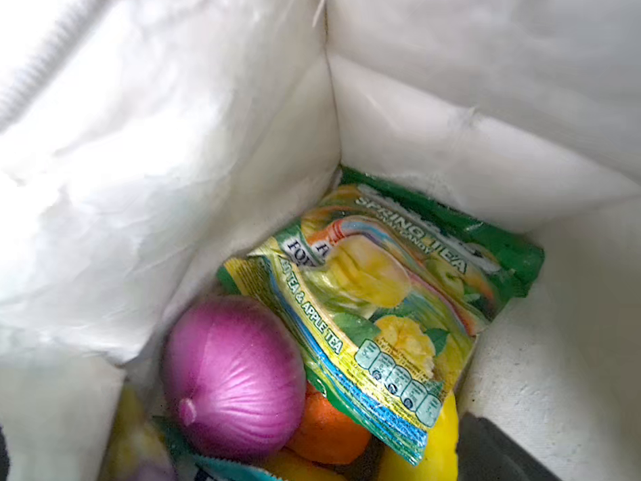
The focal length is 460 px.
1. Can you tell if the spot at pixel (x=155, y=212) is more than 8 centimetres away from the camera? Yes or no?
Yes.
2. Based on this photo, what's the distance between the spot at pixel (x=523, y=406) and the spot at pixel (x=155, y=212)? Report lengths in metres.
0.216
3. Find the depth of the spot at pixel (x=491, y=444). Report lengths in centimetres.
9.5
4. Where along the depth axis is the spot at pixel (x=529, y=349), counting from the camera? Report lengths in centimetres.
27.7
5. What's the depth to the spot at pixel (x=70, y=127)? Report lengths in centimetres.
9.7
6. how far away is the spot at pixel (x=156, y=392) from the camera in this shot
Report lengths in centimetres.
23.3
